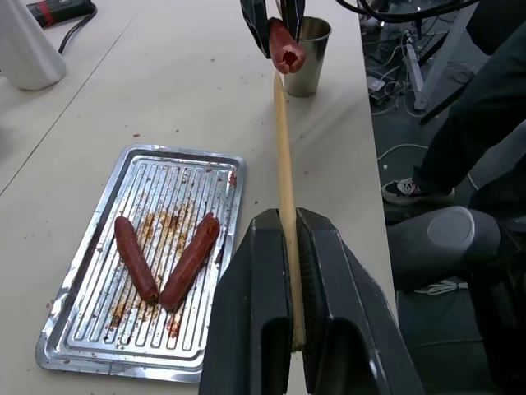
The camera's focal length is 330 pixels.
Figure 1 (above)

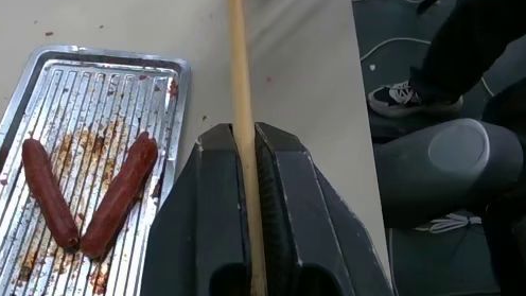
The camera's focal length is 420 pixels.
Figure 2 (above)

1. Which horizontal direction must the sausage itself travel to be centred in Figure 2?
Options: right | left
right
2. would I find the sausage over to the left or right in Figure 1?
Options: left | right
left
